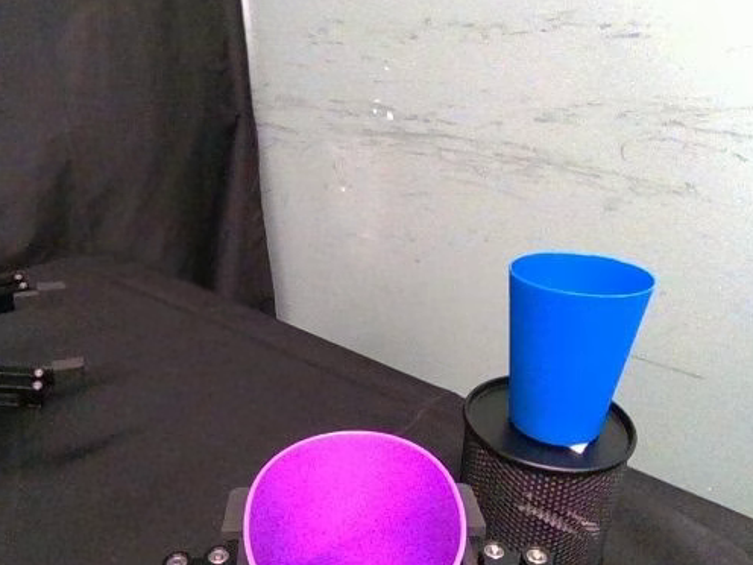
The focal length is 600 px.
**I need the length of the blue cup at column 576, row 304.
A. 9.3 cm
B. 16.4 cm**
A

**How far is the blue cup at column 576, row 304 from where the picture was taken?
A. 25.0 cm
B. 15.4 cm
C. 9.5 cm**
A

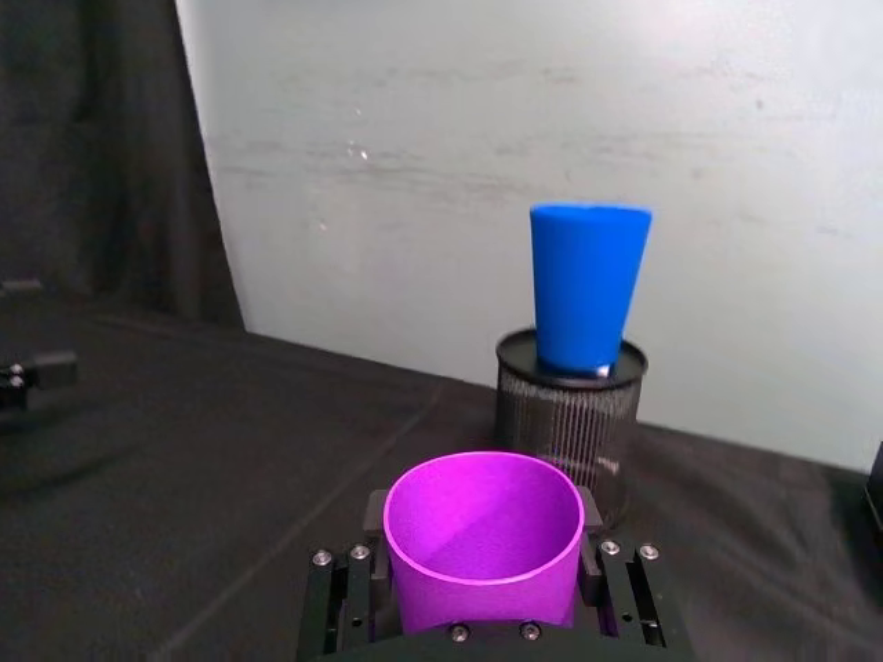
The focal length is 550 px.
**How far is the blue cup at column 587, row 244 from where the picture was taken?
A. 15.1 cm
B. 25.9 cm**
B

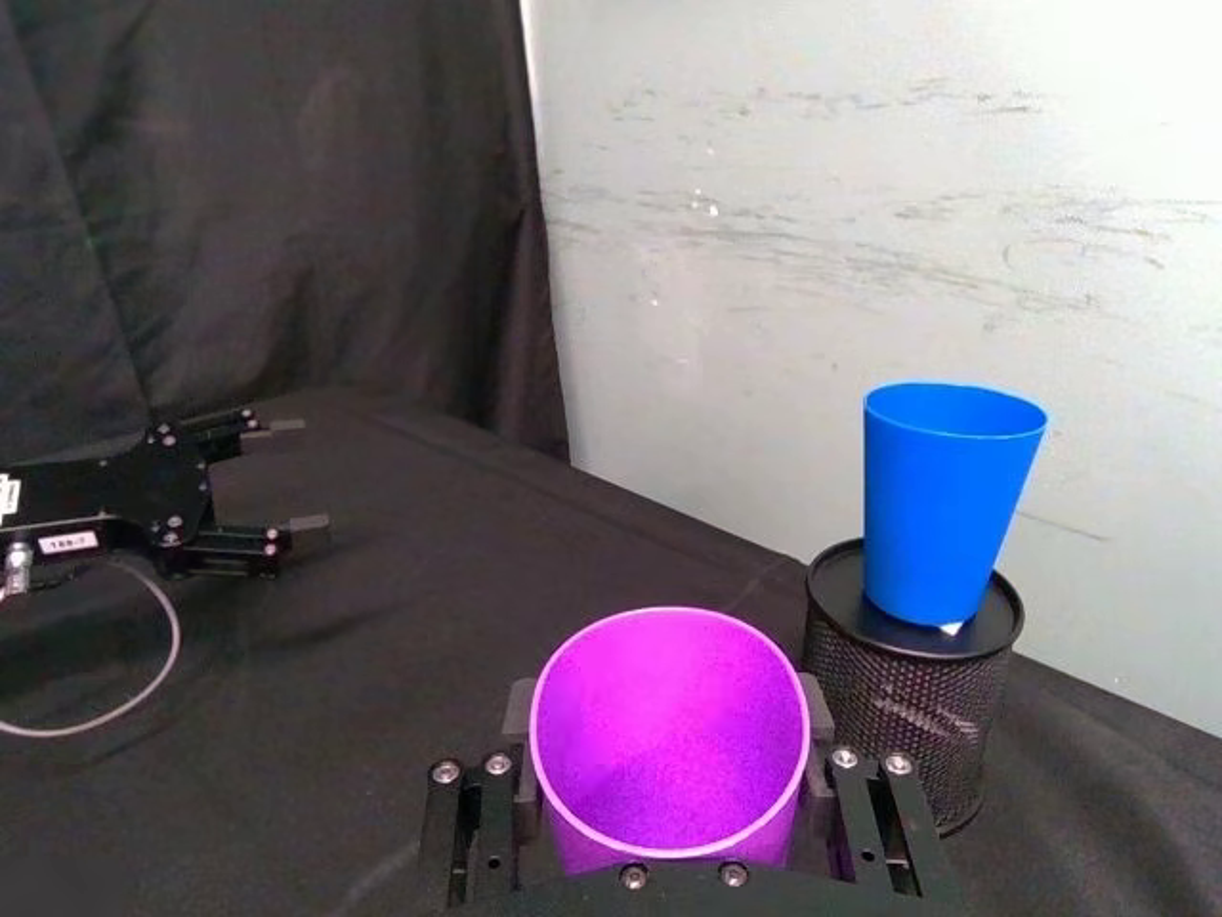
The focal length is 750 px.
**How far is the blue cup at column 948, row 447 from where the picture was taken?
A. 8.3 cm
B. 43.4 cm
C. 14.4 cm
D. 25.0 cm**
D

